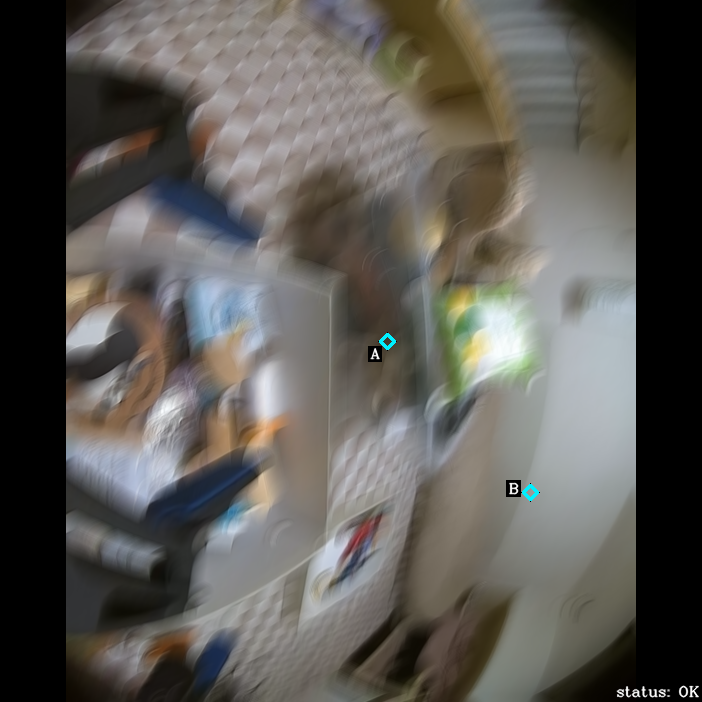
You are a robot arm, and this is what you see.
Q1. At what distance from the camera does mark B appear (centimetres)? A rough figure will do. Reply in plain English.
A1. The depth of mark B is 81 cm.

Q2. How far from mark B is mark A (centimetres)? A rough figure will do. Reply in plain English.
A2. The distance of mark A from mark B is about 111 cm.

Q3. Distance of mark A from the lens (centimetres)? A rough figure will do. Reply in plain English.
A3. Mark A sits 32 cm from the camera.

